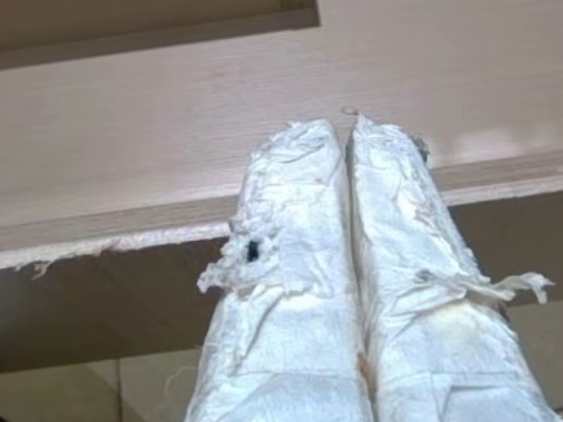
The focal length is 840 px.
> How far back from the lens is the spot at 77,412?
around 0.712 metres
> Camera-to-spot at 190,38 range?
around 0.529 metres
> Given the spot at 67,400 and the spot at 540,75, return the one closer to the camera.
the spot at 540,75
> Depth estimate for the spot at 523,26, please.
around 0.523 metres
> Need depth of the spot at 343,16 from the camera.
around 0.530 metres
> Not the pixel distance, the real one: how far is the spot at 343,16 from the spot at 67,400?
around 0.408 metres
